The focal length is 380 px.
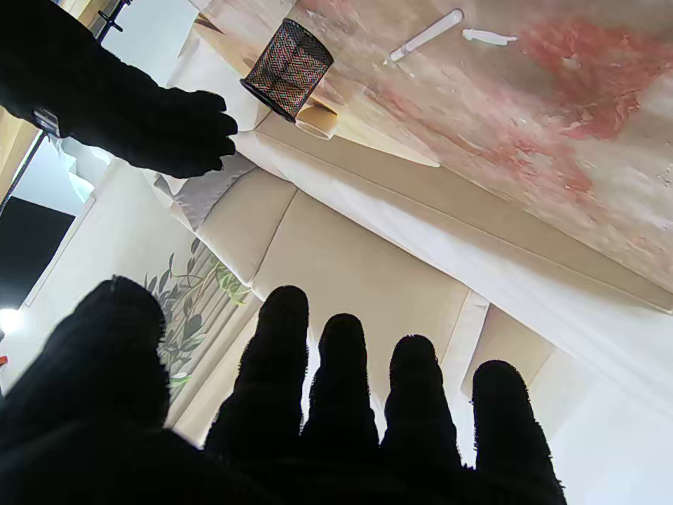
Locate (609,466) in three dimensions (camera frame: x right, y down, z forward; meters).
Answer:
(0.304, 0.240, 0.432)

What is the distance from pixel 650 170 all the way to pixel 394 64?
0.765ft

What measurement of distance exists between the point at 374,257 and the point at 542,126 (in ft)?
1.168

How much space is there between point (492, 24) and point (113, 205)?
905mm

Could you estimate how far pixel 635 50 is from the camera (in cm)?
18.4

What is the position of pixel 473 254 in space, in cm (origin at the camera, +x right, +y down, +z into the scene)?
(19.4, 0.4, 55.6)

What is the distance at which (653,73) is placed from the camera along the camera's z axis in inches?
7.45

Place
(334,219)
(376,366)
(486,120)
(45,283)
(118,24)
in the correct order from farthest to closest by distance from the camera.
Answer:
1. (118,24)
2. (45,283)
3. (334,219)
4. (376,366)
5. (486,120)

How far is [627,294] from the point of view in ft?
1.551

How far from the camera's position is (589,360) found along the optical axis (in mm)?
471

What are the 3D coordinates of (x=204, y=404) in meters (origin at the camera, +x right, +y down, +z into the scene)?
(-0.246, 0.282, 0.694)

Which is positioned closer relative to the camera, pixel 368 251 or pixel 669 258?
pixel 669 258

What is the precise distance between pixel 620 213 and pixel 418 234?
0.275 m

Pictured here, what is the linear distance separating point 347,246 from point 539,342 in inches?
12.41

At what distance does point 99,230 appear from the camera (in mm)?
889

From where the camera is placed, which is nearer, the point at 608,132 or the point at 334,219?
the point at 608,132

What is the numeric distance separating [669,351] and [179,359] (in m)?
0.747

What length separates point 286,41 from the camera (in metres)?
0.486

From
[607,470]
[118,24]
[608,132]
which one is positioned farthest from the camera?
[118,24]

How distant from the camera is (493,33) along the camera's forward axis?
240mm

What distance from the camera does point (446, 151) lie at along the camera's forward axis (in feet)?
1.742

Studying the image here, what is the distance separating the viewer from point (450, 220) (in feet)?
1.915

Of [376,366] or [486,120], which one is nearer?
[486,120]
